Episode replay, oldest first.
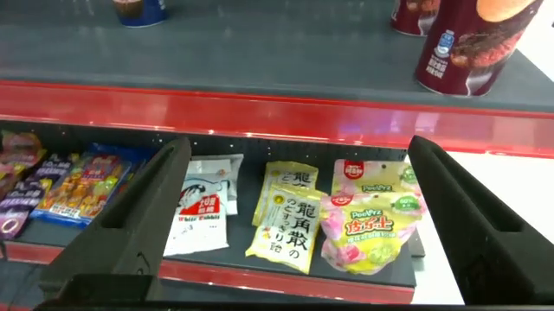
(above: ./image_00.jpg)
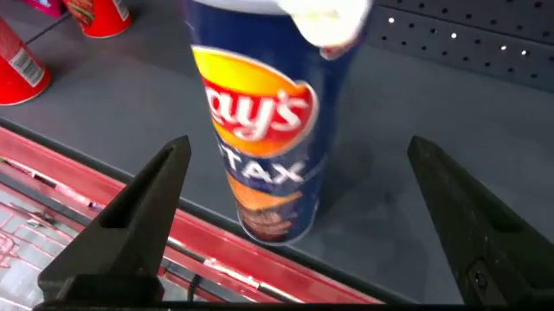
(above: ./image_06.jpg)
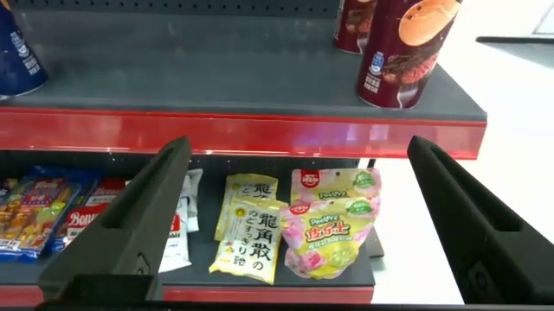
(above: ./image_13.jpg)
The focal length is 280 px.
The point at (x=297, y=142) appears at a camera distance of 26.5cm.
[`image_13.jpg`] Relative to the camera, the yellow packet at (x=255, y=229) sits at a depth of 63.0cm.
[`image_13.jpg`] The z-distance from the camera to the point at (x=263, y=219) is 65.5cm.
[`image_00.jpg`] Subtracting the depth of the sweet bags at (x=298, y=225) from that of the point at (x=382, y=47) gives -30.1cm.
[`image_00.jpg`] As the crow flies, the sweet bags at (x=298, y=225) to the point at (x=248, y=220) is 11.6cm.
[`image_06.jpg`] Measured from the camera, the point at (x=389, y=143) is 27.7cm away.
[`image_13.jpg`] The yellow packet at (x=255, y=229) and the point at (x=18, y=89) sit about 47.6cm from each other.
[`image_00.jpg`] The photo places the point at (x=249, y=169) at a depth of 76.4cm.
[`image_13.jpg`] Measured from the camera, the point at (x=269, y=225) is 64.7cm away.
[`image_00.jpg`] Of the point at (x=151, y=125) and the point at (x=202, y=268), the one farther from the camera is the point at (x=202, y=268).
